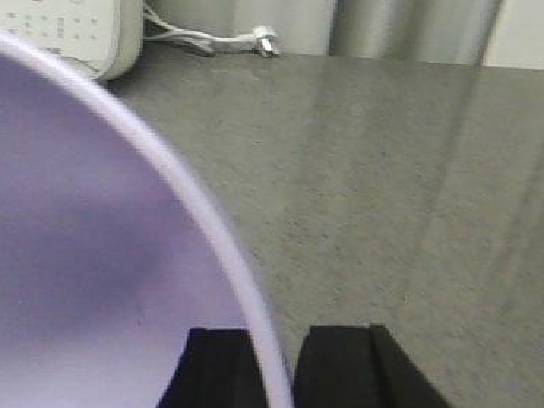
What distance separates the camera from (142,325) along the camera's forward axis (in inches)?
5.85

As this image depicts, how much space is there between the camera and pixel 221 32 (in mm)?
931

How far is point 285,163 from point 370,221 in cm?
11.4

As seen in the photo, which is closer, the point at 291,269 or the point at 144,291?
the point at 144,291

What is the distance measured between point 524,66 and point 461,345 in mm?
625

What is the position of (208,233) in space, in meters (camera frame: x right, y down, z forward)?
(-0.009, 0.004, 0.100)

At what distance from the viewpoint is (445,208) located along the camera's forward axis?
0.684 meters

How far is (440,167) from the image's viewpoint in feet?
2.467

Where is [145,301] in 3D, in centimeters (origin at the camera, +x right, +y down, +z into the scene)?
(-2.5, 2.0, 14.7)

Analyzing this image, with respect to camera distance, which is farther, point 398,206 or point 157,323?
point 398,206

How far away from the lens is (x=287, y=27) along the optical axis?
941 mm

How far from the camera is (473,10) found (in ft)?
3.216

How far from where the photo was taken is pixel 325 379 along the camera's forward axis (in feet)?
0.328

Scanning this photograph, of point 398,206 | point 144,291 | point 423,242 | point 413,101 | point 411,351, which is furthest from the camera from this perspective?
point 413,101

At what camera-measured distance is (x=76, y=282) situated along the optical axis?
0.150 metres

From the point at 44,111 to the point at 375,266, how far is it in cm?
48.8

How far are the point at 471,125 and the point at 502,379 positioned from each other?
414mm

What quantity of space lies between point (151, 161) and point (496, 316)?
1.668ft

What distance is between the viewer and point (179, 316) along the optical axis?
0.142m

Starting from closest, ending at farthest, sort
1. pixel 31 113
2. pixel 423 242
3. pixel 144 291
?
pixel 31 113 → pixel 144 291 → pixel 423 242

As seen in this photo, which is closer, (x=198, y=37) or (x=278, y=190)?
(x=278, y=190)

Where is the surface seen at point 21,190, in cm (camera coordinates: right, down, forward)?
(-4.7, -0.3, 13.9)

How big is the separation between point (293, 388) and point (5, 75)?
2.69 inches
